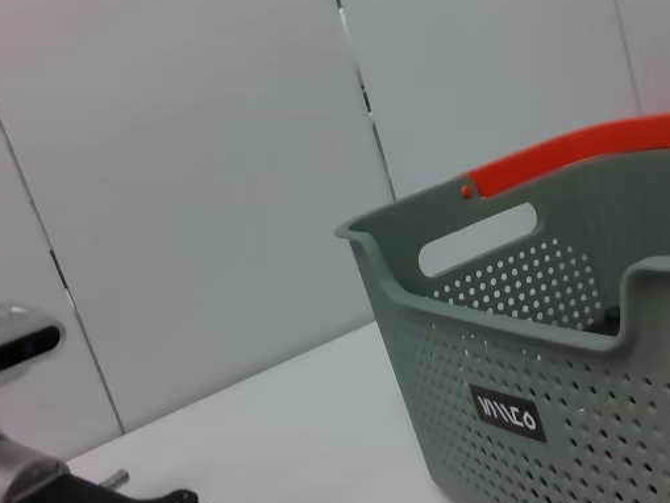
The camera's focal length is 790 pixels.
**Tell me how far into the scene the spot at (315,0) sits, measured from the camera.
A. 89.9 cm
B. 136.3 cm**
A

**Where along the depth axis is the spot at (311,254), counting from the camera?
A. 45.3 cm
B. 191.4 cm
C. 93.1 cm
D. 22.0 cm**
C

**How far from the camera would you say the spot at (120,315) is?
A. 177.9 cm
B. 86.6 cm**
B

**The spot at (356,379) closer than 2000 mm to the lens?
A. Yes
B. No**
A

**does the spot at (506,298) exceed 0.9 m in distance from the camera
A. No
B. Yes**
A

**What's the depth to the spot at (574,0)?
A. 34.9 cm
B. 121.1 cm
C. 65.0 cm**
C

